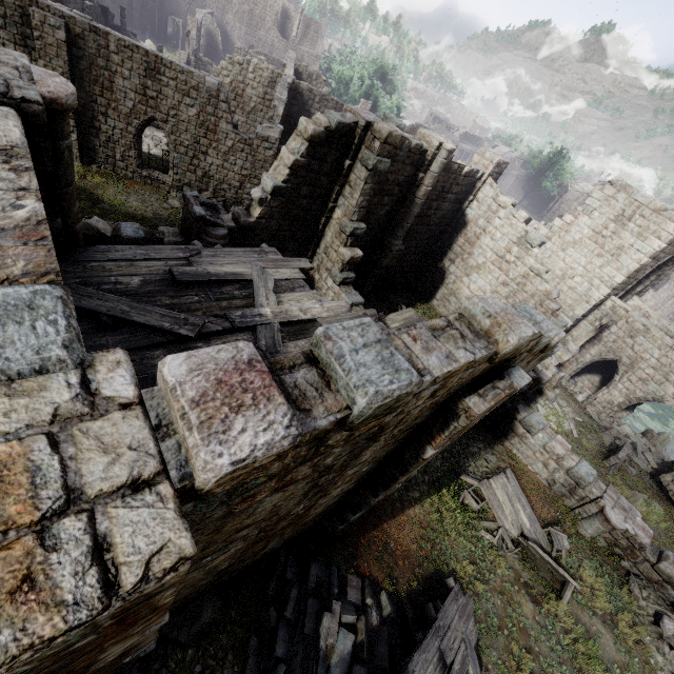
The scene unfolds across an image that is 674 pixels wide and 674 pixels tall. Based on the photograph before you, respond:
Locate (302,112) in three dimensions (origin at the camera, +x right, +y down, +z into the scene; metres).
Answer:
(-2.64, -17.35, 26.00)

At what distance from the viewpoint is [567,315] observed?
65.5 ft

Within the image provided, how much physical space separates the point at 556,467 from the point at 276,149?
20.2m

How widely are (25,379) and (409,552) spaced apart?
10282mm

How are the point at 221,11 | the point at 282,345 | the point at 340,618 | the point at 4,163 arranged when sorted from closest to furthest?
1. the point at 4,163
2. the point at 282,345
3. the point at 340,618
4. the point at 221,11

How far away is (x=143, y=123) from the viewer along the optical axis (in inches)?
704

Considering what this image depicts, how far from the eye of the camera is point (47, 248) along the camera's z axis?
2361 mm

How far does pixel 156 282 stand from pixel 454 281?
17.9 meters

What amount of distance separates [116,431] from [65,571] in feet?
1.97

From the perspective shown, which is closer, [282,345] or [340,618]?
[282,345]

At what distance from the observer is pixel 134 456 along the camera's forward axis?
1.68 meters

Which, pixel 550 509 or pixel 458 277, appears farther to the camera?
pixel 458 277

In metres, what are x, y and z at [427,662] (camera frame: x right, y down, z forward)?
(1.80, 6.50, 6.72)

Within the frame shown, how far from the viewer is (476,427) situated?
47.1 ft

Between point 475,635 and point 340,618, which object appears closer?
point 340,618

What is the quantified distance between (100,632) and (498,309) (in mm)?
4394

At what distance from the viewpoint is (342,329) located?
2.73 metres

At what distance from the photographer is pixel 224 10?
192ft

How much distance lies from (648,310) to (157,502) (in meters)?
27.0

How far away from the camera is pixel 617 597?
34.9ft

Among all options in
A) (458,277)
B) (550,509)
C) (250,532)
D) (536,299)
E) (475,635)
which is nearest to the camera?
(250,532)

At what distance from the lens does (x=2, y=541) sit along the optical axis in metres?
1.31

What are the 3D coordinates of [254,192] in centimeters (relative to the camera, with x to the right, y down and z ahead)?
(-287, -502, 1168)
